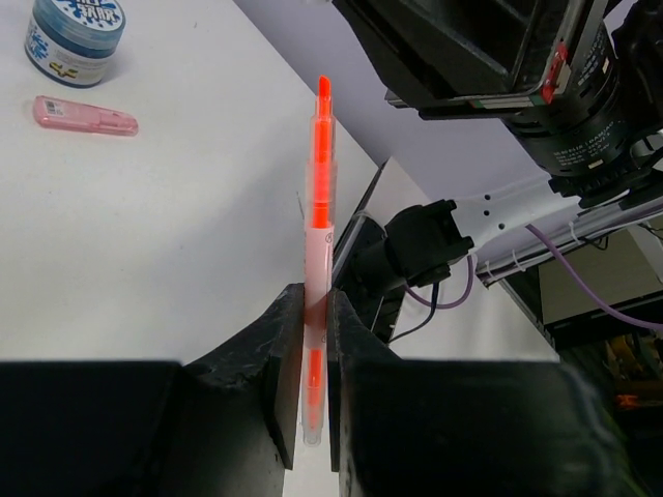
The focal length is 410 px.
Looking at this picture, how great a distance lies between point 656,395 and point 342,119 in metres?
3.93

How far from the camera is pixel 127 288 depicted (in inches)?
13.18

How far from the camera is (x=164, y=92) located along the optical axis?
45.1 centimetres

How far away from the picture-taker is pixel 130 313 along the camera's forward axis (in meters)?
0.33

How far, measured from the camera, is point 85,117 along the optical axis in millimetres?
360

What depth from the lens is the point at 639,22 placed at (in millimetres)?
188

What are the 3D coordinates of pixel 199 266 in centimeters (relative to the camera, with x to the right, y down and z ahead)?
(-12.7, 1.4, 38.9)

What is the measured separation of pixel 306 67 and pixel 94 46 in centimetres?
40.1

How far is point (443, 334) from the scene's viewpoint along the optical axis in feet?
2.07

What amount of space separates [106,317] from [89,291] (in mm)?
24

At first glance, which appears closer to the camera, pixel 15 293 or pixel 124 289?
pixel 15 293

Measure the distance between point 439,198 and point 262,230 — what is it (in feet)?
1.37

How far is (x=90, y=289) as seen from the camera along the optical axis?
315 mm

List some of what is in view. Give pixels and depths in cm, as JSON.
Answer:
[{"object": "orange pen", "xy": [318, 197], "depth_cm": 13.0}]

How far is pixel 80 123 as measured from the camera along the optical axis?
0.36m

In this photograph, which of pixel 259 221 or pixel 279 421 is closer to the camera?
pixel 279 421

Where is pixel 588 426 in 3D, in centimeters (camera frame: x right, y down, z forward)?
(2.0, 1.3, 3.1)

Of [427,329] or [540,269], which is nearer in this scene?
[427,329]
